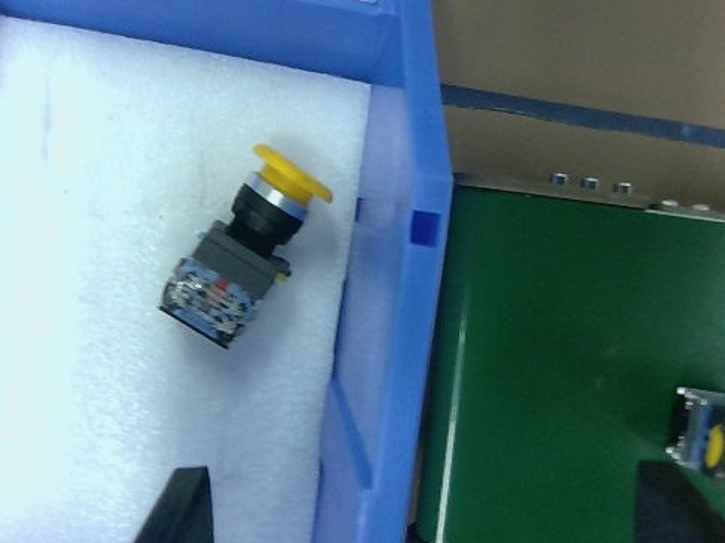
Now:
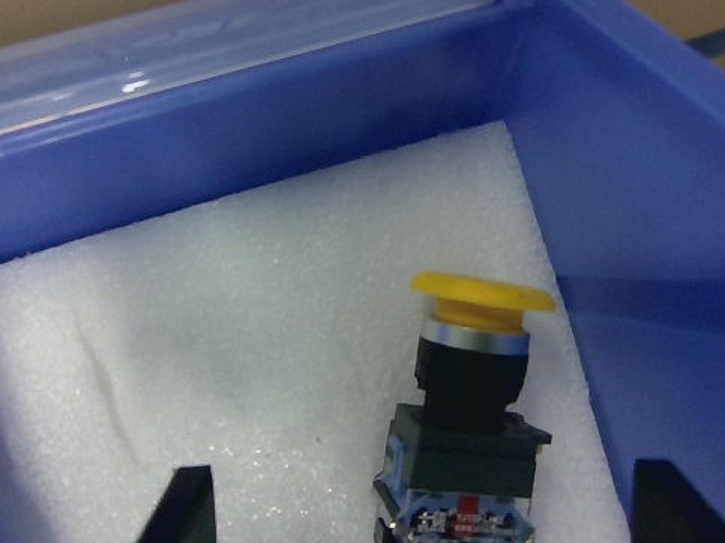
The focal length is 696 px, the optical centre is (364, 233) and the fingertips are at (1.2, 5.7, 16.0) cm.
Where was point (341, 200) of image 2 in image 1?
[243, 83]
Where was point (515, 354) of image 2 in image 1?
[294, 216]
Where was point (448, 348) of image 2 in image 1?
[254, 193]
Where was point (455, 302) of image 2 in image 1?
[274, 170]
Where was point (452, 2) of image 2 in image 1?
out of view
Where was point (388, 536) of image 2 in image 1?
[168, 284]
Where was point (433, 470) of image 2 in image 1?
[210, 255]
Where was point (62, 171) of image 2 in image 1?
out of view
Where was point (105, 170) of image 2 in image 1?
out of view
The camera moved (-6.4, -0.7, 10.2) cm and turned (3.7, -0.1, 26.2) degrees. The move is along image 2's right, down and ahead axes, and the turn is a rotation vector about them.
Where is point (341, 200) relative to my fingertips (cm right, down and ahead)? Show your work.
Match in image 1: (243, 83)
Lens distortion: small
Corrected for the turn = (243, 83) rotated by (-3.7, 0.1, -26.2) degrees = (202, 196)
Disparity in x = 202 - 341 = -139 px
Pixels from centre = 202 - 364 = -162 px
Depth = (focal length * move right - pixels from centre * move ahead) / disparity = (696 * (-6.4) - (-162) * 10.2) / (-139) = (-4454.4 - (-1652.4)) / (-139) = -2802 / (-139) = 20.2 cm
Right of the camera = (x - centre x) * depth / focal length = (341 - 364) * 20.2 / 696 = -0.7 cm
Down from the camera = (y - centre y) * depth / focal length = (200 - 233) * 20.2 / 696 = -1.0 cm
Offset = (right, down, depth) - fingertips = (-0.7, -1.0, 20.2) - (1.2, 5.7, 16.0) = (-1.9, -6.7, 4.2) cm
Would the fingertips close on that exact spot? no
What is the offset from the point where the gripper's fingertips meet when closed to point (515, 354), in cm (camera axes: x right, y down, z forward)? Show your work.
Match in image 1: (294, 216)
Lens distortion: small
Corrected for the turn = (294, 216) rotated by (-3.7, 0.1, -26.2) degrees = (305, 292)
Disparity in x = 305 - 515 = -210 px
Pixels from centre = 305 - 364 = -59 px
Depth = (focal length * move right - pixels from centre * move ahead) / disparity = (696 * (-6.4) - (-59) * 10.2) / (-210) = (-4454.4 - (-601.8)) / (-210) = -3852.6 / (-210) = 18.3 cm
Right of the camera = (x - centre x) * depth / focal length = (515 - 364) * 18.3 / 696 = 4.0 cm
Down from the camera = (y - centre y) * depth / focal length = (354 - 233) * 18.3 / 696 = 3.2 cm
Offset = (right, down, depth) - fingertips = (4.0, 3.2, 18.3) - (1.2, 5.7, 16.0) = (2.8, -2.5, 2.3) cm
Would the fingertips close on that exact spot? no
